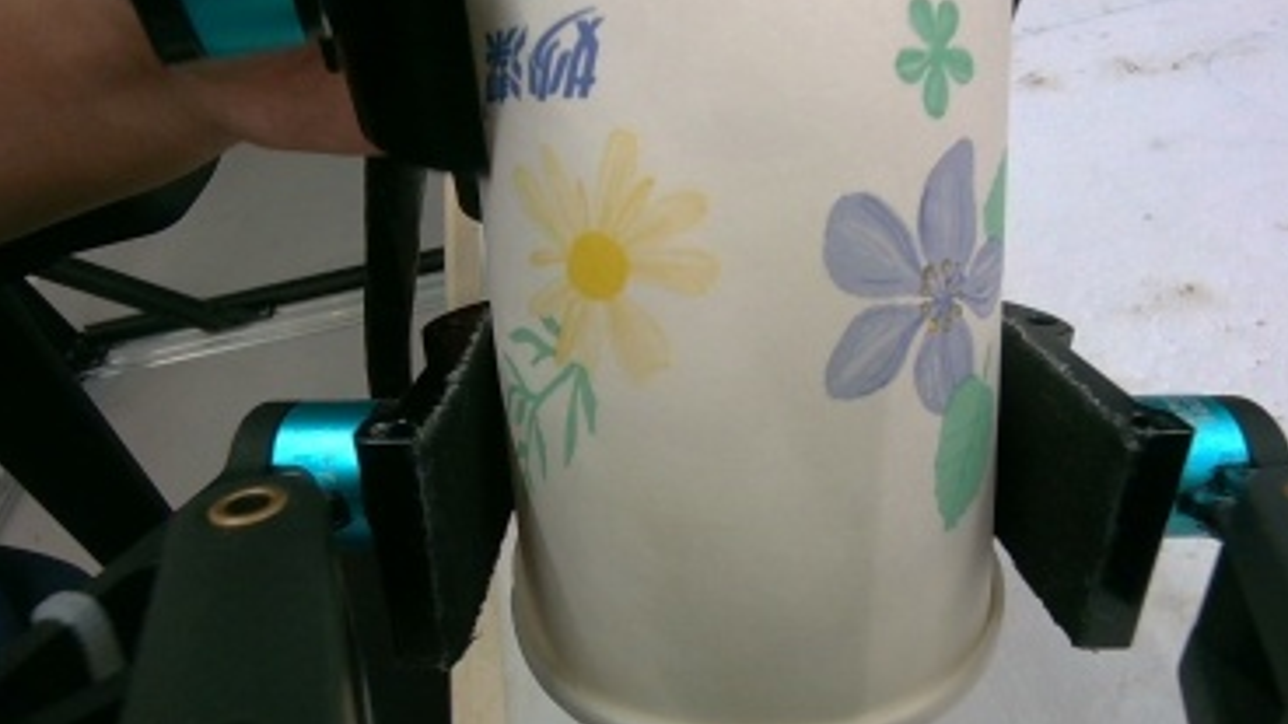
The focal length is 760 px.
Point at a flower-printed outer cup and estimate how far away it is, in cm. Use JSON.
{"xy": [743, 187], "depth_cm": 7.1}
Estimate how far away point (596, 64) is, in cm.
7.0
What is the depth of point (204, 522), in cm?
6.8
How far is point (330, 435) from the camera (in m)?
0.082
